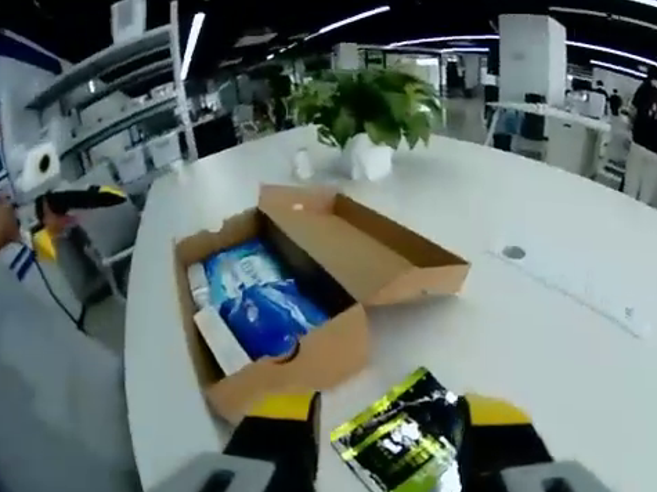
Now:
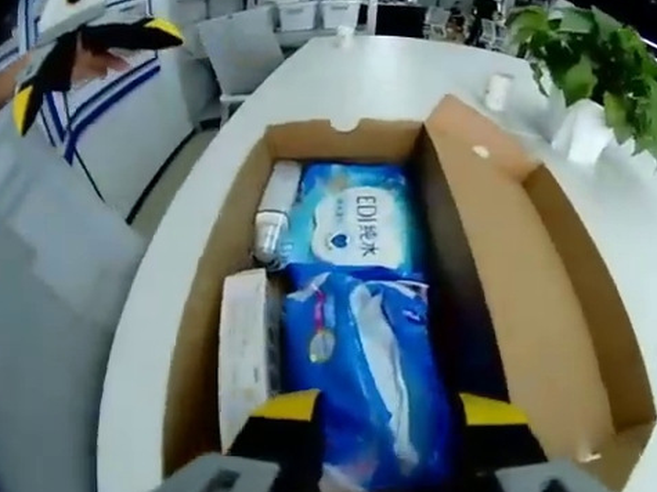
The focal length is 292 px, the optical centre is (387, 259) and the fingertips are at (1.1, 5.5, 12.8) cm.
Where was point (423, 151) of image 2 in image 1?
[265, 223]
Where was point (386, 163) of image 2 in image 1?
[248, 240]
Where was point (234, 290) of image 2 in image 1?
[201, 320]
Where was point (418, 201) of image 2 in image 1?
[274, 249]
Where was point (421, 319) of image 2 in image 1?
[296, 288]
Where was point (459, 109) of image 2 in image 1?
[273, 190]
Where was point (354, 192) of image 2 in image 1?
[237, 264]
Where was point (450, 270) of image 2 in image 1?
[301, 265]
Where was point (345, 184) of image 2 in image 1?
[230, 262]
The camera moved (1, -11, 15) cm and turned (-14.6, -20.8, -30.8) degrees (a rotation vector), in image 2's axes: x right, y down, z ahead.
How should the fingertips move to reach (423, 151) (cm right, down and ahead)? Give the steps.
Match in image 1: (265, 223)
Lens distortion: too large to triangulate
Depth ≈ 27.5 cm
Right of the camera ≈ 3.6 cm
Down from the camera ≈ -10.7 cm
From the fingertips = (right, down, depth) − fingertips = (3.6, -10.7, 27.5) − (1.1, 5.5, 12.8) = (2.5, -16.2, 14.7) cm
Between the fingers? no
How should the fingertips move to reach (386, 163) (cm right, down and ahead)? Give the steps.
Match in image 1: (248, 240)
Lens distortion: too large to triangulate
Depth ≈ 30.2 cm
Right of the camera ≈ -0.1 cm
Down from the camera ≈ -10.3 cm
From the fingertips = (right, down, depth) − fingertips = (-0.1, -10.3, 30.2) − (1.1, 5.5, 12.8) = (-1.2, -15.8, 17.4) cm
Between the fingers? no
